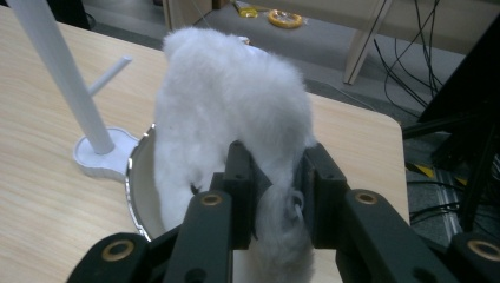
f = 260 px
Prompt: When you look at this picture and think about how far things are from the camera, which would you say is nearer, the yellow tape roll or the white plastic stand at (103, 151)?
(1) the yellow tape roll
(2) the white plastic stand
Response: 2

